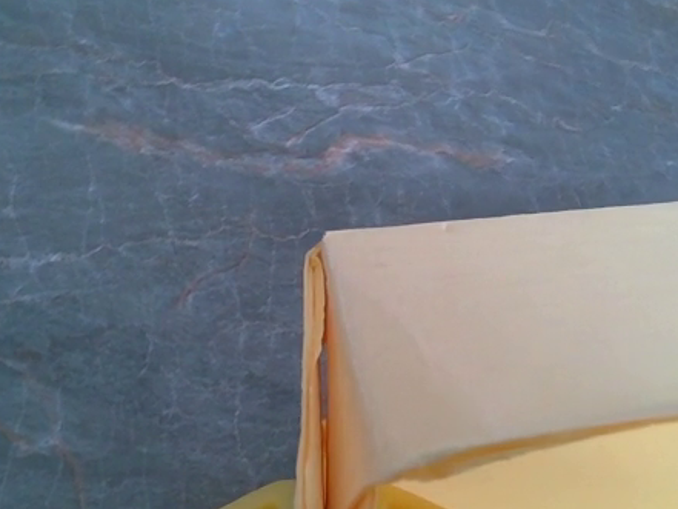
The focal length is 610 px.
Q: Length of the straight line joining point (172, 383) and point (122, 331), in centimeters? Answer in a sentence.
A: The 3D distance between point (172, 383) and point (122, 331) comes to 2 cm.
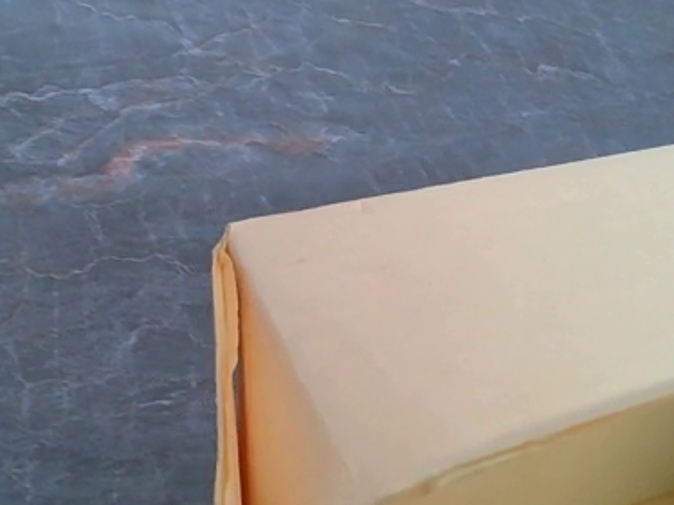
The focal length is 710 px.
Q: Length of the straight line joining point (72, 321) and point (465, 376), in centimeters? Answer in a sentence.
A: The 3D distance between point (72, 321) and point (465, 376) comes to 14 cm.
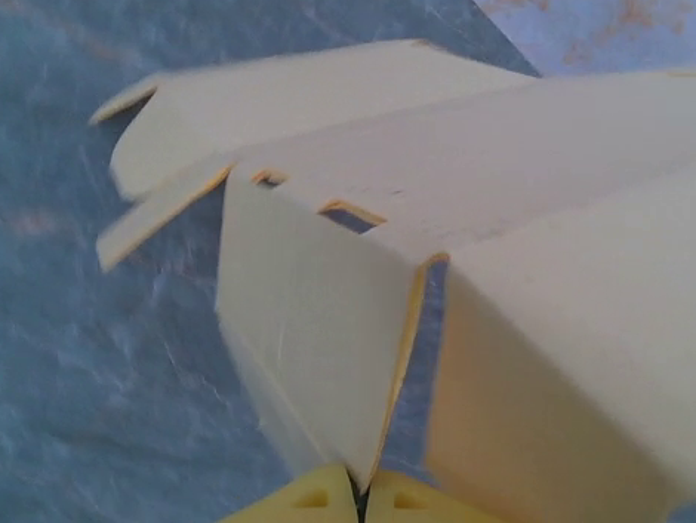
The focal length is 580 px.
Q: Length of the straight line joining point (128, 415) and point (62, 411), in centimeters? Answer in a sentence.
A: The 3D distance between point (128, 415) and point (62, 411) comes to 3 cm.
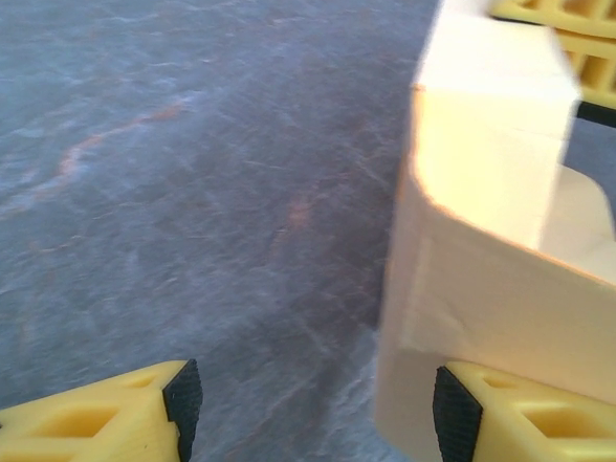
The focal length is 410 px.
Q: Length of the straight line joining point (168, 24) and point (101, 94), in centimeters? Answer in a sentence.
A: The 3D distance between point (168, 24) and point (101, 94) comes to 10 cm.
